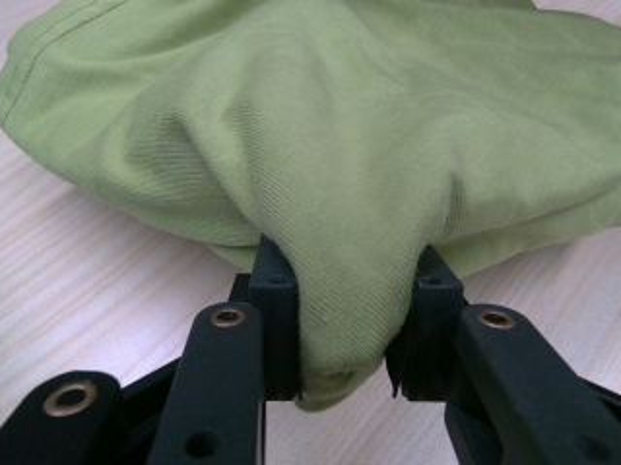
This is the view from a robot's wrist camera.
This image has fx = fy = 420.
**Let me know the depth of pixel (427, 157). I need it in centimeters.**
9.5

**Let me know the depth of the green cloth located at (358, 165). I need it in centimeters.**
9.6

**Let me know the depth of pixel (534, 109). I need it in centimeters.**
16.0

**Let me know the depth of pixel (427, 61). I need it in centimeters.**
17.6

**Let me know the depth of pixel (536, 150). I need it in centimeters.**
11.5

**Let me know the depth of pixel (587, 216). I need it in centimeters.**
13.4

